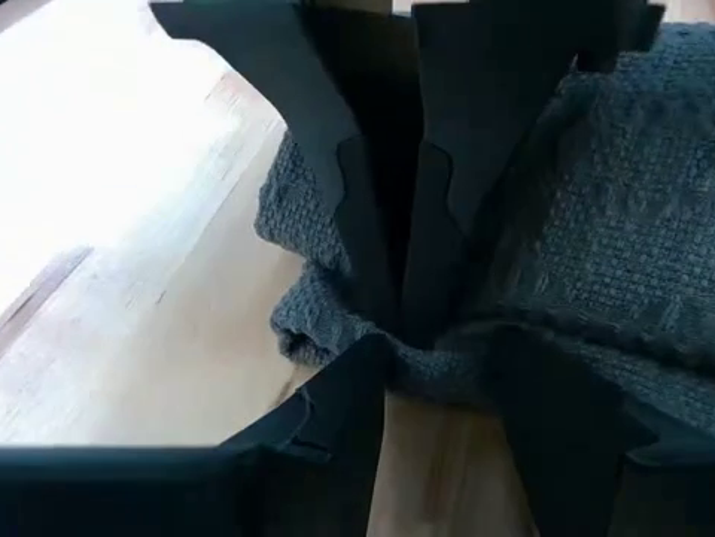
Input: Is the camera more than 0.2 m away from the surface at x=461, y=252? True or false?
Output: false
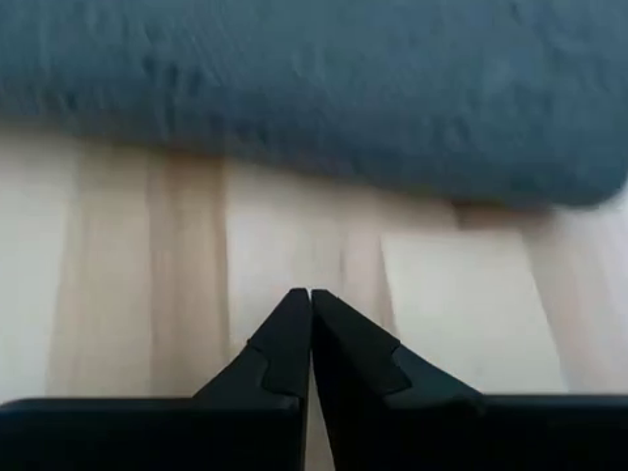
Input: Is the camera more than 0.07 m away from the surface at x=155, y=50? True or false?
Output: true
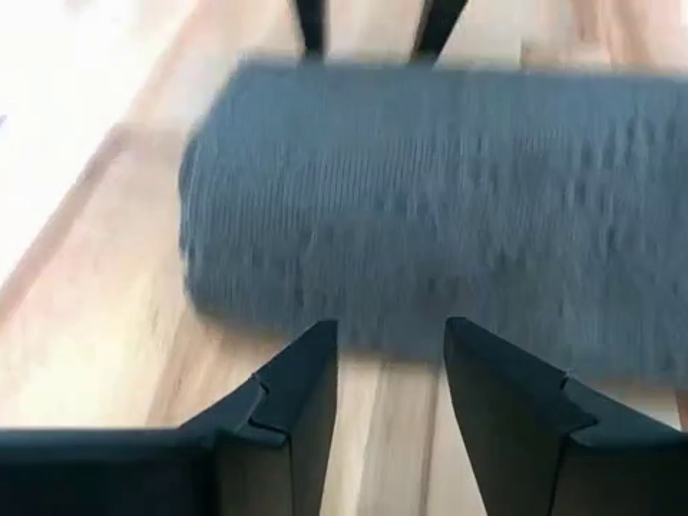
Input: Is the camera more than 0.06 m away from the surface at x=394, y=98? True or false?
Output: true
